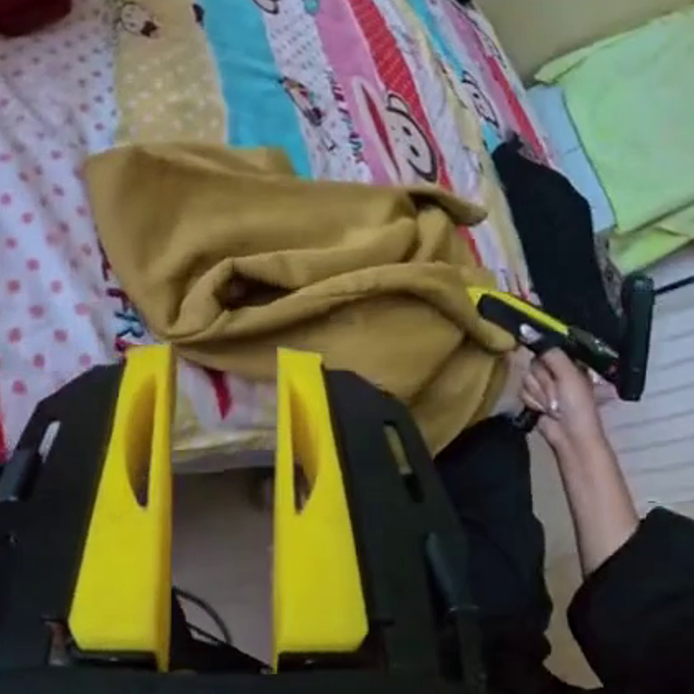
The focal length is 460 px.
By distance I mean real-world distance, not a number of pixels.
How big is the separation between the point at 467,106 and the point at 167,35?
0.71m

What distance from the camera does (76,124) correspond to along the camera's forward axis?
11.49 inches

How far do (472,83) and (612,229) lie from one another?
48.06 inches

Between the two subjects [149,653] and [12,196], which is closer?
[149,653]

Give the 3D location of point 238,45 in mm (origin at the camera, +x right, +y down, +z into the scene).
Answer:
(-109, -353, 471)

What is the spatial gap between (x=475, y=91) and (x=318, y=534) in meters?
1.17

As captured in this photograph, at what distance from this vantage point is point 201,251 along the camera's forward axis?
315 mm

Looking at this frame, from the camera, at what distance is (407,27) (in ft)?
2.85

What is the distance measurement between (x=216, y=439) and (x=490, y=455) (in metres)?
0.43

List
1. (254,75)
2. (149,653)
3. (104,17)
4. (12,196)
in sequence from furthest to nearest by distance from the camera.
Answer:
(254,75) > (104,17) > (12,196) > (149,653)

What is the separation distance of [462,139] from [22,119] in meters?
0.76

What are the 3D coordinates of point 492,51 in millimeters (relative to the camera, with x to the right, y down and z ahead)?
(494, -899, 1286)

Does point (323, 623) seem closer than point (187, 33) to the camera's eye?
Yes

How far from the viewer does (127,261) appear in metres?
0.28

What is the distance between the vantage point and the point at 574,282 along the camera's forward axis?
34.02 inches

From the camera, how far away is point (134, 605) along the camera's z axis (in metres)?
0.06

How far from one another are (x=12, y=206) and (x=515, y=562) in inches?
24.39

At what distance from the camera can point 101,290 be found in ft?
0.88

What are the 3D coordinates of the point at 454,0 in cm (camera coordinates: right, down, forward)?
(40.3, -109.1, 127.4)

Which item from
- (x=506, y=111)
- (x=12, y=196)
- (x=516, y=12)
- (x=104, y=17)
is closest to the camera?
(x=12, y=196)

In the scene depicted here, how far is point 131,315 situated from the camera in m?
0.28

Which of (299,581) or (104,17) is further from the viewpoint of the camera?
(104,17)

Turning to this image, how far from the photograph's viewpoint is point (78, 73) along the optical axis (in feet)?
0.99
